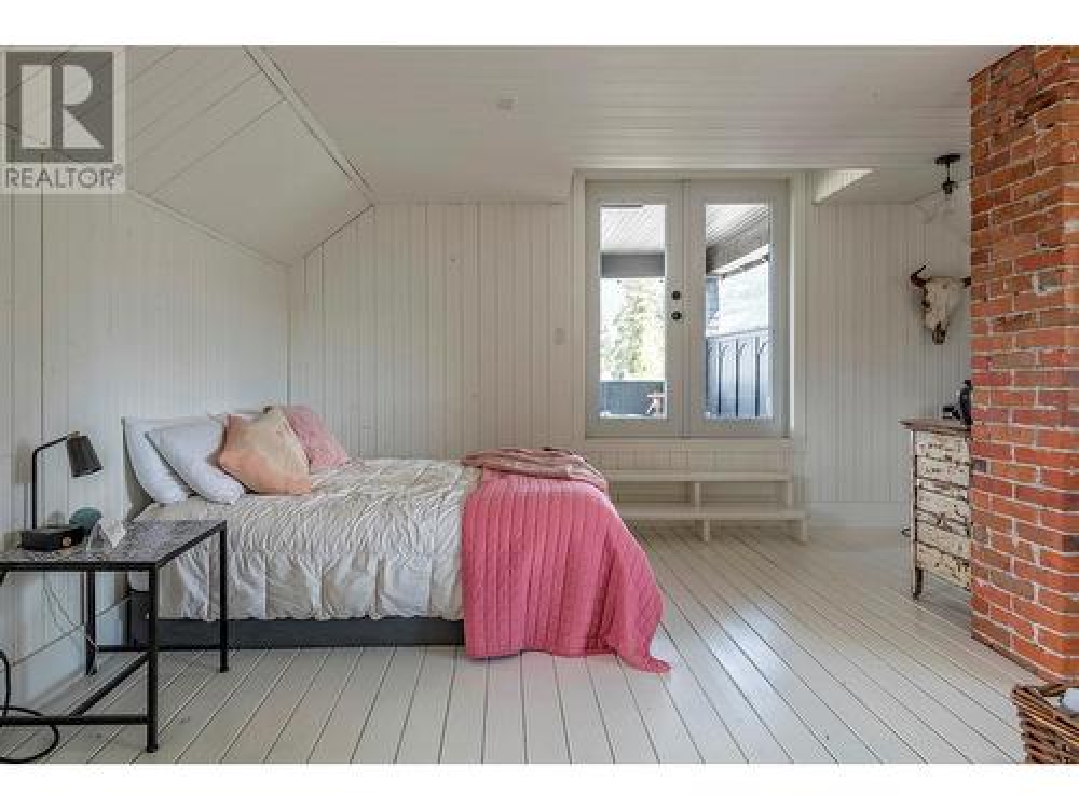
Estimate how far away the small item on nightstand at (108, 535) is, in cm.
223.8
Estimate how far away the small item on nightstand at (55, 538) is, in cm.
212.3
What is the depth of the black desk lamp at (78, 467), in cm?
224.9
